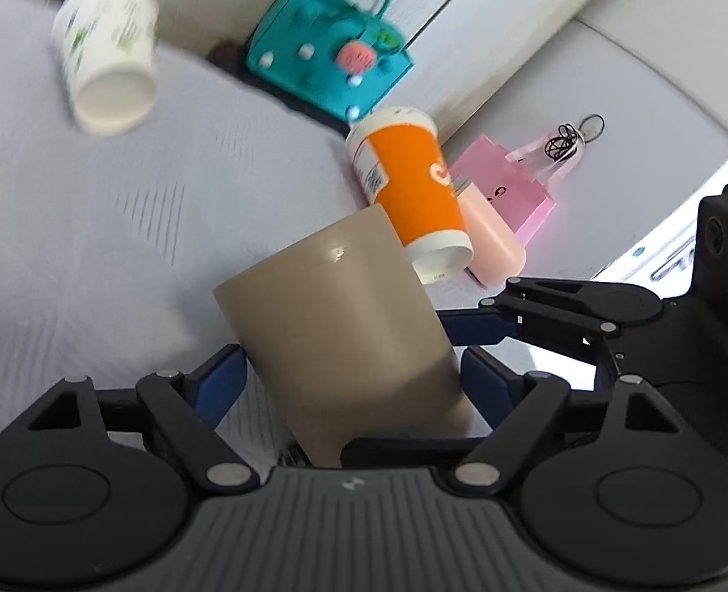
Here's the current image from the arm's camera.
Of the spot at 493,19 and the spot at 604,459, nearest the camera position is the spot at 604,459.
The camera depth at the spot at 276,77 is 0.749 m.
Measured point to point, the spot at 200,127 and the spot at 276,77 are 0.582 m apart.
From the viewpoint of this photo, the spot at 200,127 is 0.263 m away.
The spot at 523,135 is farther from the camera than the spot at 178,389 by 0.962 m.
From the viewpoint of this photo, the spot at 571,426 is 0.092 m away.
